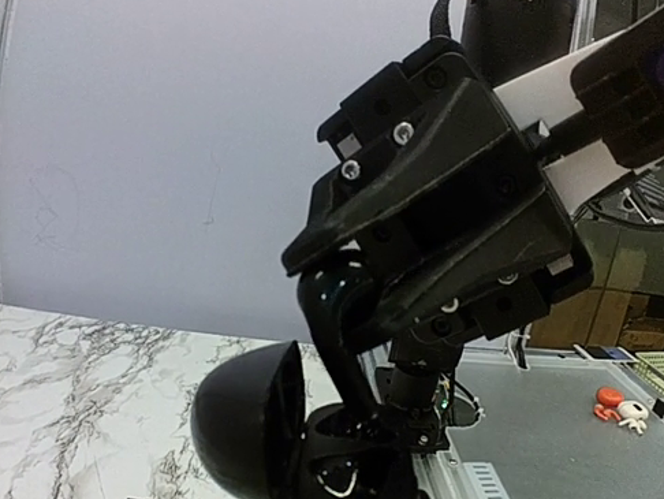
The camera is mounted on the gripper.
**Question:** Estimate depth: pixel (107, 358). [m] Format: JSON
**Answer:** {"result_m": 0.596}

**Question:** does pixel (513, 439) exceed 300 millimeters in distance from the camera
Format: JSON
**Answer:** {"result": true}

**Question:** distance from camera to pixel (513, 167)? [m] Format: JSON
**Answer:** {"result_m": 0.128}

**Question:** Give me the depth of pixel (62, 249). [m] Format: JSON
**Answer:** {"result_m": 0.742}

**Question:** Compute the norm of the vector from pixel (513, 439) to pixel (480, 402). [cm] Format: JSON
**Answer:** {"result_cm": 9.3}

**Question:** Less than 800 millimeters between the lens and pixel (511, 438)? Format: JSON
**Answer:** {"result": true}

